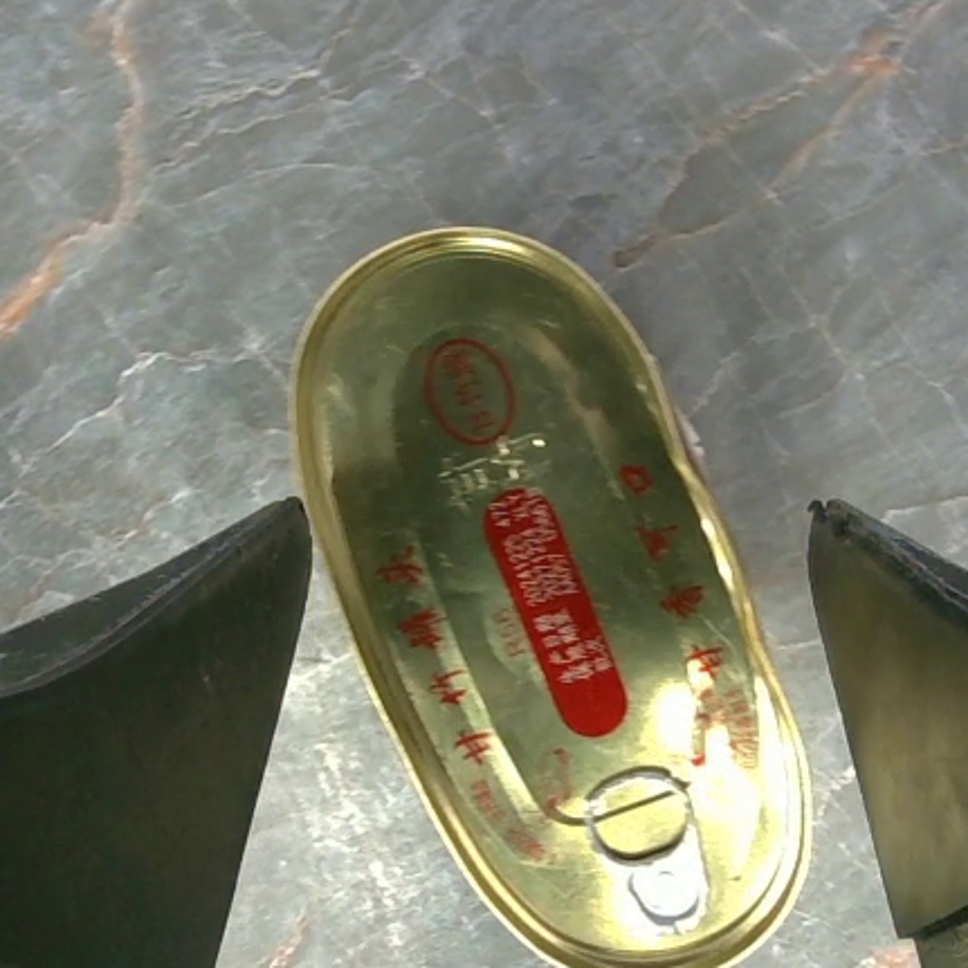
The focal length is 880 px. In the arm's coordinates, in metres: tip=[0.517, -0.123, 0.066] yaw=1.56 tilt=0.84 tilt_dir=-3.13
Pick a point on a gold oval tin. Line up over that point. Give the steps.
Gold oval tin: at (517, 524)
Where the gripper would land: (557, 519)
Error right in the image ≈ -0.008 m
Error up in the image ≈ -0.001 m
Image right, in the arm's axes = (cos(yaw), sin(yaw)) = (cos(1.56), sin(1.56)) = (0.011, 1.000)
Image up, in the arm's axes = (-sin(yaw), cos(yaw)) = (-1.000, 0.011)
Move = error right × image right + error up × image up = -0.008 × (0.011, 1.000) + (-0.001) × (-1.000, 0.011) = (0.001, -0.008) m
Target = tip + move = (0.517, -0.123) + (0.001, -0.008) = (0.518, -0.131) m
Length of the move = √(0.001² + (-0.008)²) = 0.008 m
Already lined up (within 0.02 m)? 0.008 < 0.02, so yes
